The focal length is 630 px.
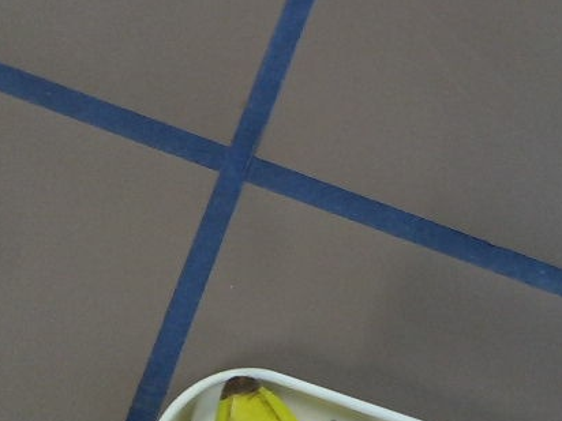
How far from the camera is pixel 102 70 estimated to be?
231 millimetres

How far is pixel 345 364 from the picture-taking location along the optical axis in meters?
0.231

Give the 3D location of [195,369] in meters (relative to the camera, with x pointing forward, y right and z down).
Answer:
(0.228, -0.031, 0.057)

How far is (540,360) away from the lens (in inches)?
9.21

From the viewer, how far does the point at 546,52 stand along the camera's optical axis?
23.8cm

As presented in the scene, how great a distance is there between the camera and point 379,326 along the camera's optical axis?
23.2 cm

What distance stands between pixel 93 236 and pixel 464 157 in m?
0.139

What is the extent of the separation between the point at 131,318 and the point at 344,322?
0.076 m

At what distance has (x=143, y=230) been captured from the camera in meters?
0.229

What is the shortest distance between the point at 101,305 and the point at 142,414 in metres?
0.041

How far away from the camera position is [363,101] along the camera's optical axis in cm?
23.5

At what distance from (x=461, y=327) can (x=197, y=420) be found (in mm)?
100

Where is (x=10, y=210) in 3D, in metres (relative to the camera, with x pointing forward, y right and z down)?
(0.227, -0.097, 0.000)

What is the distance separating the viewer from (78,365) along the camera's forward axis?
226 mm

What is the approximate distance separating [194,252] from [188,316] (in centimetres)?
2.3

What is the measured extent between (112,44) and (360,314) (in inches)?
5.28

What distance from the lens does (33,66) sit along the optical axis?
0.230 meters

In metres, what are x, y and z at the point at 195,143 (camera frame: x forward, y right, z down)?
(0.231, -0.031, -0.024)
